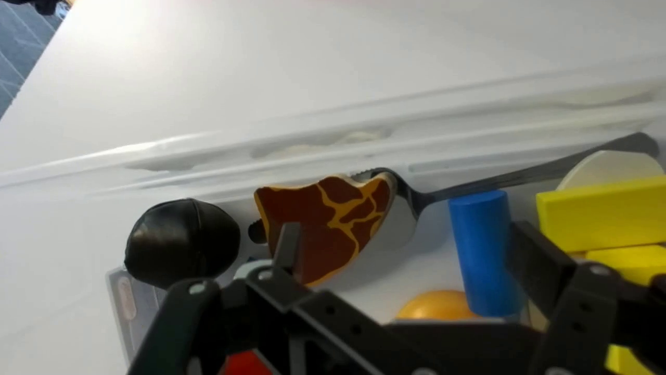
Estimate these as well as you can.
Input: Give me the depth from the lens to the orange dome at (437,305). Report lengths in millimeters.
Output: Estimated at 211 millimeters.
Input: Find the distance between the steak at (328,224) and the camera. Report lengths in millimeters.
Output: 213 millimeters or so.
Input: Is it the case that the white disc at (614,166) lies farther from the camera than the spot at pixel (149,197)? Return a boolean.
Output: false
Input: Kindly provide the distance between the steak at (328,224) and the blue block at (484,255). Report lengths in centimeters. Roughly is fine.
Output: About 8 centimeters apart.
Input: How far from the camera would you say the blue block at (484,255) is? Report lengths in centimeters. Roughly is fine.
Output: The camera is 19 centimeters from the blue block at (484,255).
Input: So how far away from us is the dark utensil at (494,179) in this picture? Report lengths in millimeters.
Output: It's roughly 211 millimeters from the lens.
